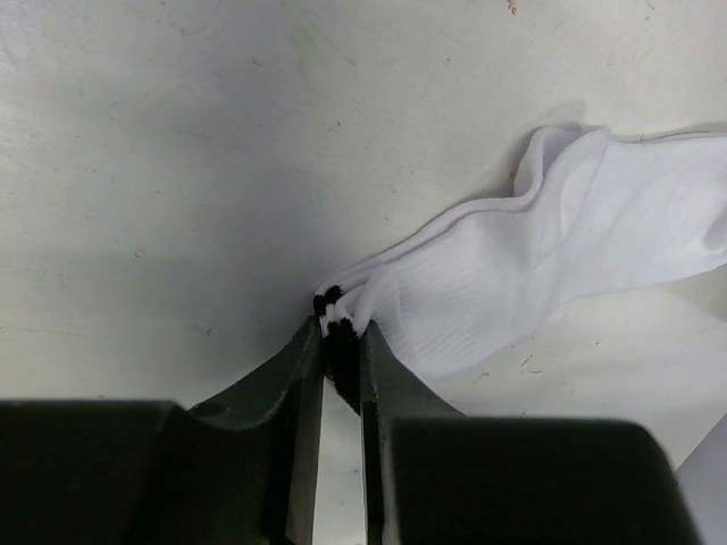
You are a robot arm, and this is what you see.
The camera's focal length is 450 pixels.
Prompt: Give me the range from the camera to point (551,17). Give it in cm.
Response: I'd estimate 13.5 centimeters.

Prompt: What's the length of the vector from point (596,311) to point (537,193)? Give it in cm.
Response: The distance is about 11.2 centimeters.

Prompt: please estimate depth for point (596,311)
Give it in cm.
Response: About 24.8 centimeters.

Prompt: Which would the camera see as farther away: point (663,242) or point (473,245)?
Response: Looks like point (663,242).

